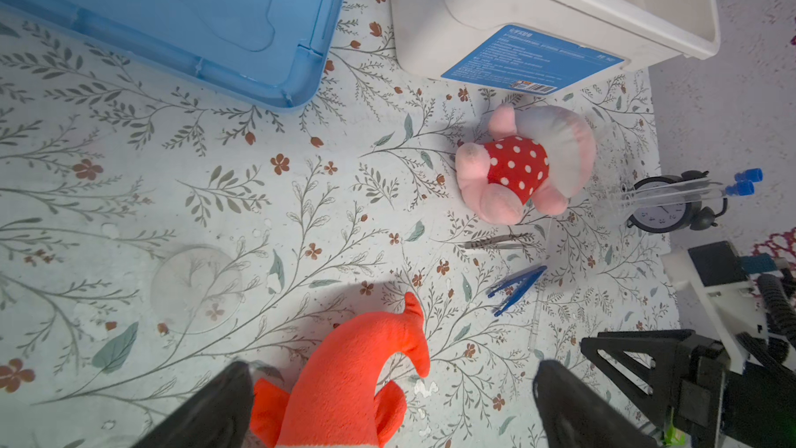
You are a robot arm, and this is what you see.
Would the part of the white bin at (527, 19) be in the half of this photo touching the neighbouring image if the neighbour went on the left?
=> no
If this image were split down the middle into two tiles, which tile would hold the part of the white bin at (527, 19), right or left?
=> right
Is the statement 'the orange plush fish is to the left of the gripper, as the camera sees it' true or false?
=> true
